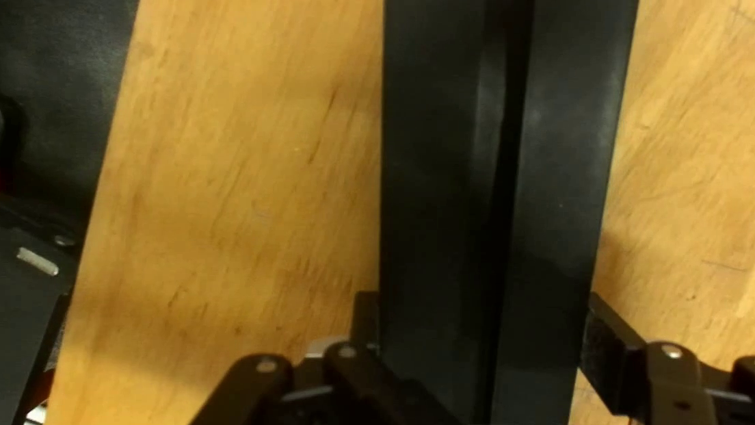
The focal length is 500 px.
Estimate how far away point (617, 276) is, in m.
0.172
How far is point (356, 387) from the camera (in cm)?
10.4
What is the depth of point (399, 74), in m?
0.135
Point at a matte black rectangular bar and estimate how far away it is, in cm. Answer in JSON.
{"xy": [581, 31], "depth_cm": 12.7}
